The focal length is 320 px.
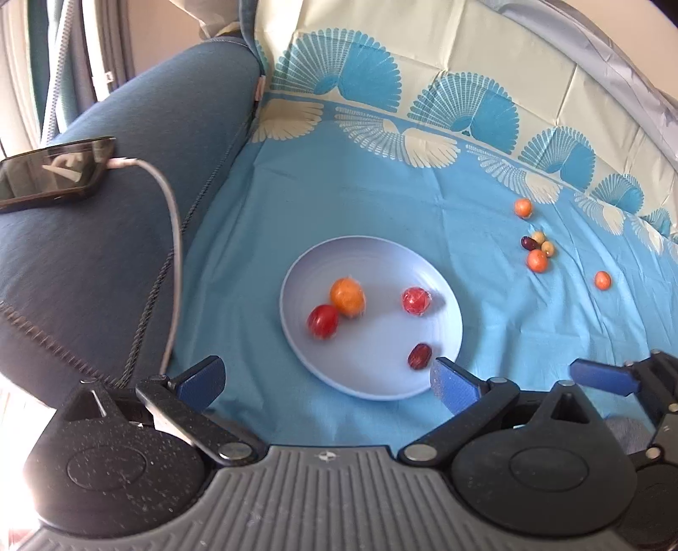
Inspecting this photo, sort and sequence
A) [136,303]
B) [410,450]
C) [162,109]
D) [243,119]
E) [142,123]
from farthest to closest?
[243,119] > [162,109] > [142,123] > [136,303] > [410,450]

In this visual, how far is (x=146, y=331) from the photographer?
9.57 inches

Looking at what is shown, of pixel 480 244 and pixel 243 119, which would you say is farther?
pixel 243 119

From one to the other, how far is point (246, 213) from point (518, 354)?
0.388 m

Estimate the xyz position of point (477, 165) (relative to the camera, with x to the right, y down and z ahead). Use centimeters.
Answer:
(31.2, -25.1, 58.4)

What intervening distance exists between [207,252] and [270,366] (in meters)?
0.155

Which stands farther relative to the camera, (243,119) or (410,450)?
(243,119)

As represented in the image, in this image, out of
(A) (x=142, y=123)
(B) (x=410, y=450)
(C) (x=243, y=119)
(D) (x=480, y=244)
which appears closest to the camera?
(B) (x=410, y=450)

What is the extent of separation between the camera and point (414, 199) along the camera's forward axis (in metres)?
0.483

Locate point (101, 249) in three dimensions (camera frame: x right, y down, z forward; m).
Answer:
(-0.174, -0.026, 0.193)

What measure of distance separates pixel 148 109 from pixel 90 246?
0.626ft

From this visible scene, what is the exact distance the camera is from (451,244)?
1.437 feet

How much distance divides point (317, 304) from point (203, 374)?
8.64 inches

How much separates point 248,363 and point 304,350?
5.4 cm

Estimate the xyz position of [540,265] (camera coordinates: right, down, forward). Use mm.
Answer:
(333, -28, 420)

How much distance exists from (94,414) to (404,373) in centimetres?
27.5

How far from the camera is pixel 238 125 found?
1.508ft

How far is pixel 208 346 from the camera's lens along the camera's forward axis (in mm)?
276

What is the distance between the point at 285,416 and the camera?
0.854 feet

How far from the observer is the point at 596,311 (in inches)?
16.05

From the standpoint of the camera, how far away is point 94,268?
0.611 feet

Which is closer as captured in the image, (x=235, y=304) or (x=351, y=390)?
(x=351, y=390)

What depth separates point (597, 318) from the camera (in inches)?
15.57
